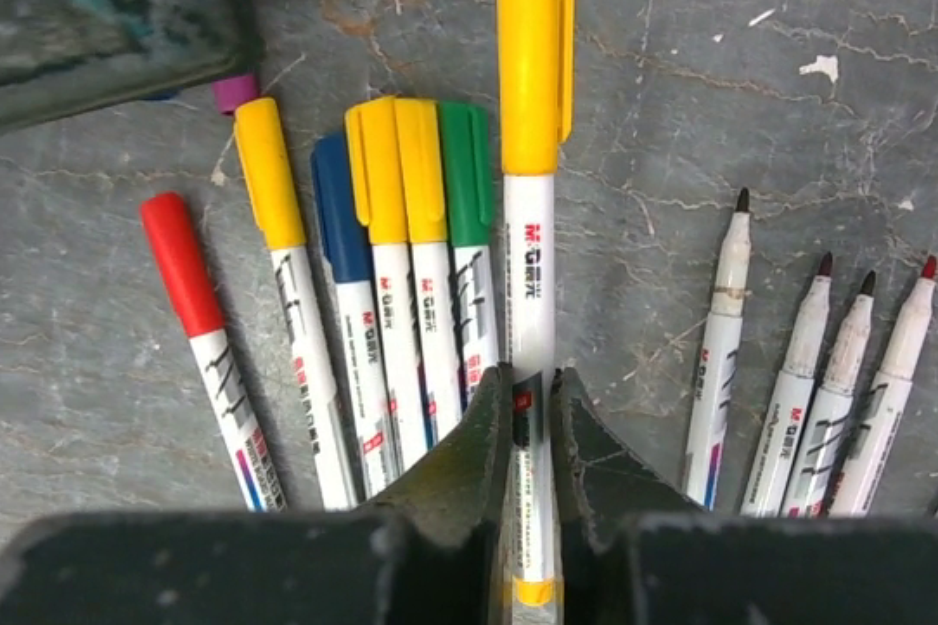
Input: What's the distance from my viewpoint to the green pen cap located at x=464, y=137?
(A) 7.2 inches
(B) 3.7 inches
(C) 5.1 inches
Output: (A) 7.2 inches
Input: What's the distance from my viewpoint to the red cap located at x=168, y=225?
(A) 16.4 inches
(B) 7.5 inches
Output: (B) 7.5 inches
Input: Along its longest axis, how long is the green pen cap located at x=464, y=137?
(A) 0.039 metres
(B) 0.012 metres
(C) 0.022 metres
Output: (A) 0.039 metres
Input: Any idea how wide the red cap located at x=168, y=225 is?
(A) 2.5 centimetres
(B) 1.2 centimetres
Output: (B) 1.2 centimetres
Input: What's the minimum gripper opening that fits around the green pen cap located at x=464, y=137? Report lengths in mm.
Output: 12 millimetres
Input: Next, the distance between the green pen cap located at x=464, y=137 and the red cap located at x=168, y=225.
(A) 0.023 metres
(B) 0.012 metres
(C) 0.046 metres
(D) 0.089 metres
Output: (D) 0.089 metres
